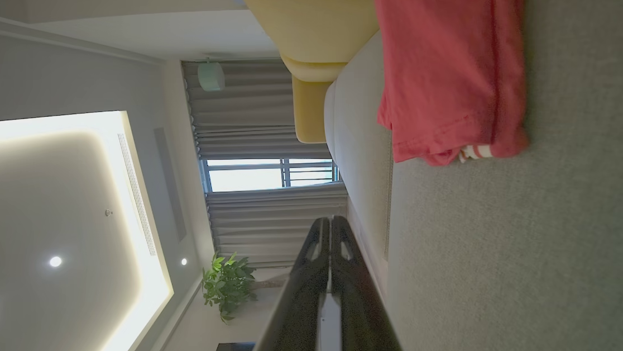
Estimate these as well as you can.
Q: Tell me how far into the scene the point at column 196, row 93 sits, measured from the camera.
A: 12.1ft
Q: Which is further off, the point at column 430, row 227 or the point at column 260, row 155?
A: the point at column 260, row 155
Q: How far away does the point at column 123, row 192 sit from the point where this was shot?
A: 8.3ft
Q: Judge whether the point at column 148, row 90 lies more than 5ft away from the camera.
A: yes
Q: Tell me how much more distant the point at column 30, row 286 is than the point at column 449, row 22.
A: 4.9ft
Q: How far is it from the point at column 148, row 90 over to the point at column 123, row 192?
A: 4.3ft
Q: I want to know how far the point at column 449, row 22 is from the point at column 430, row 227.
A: 0.5ft
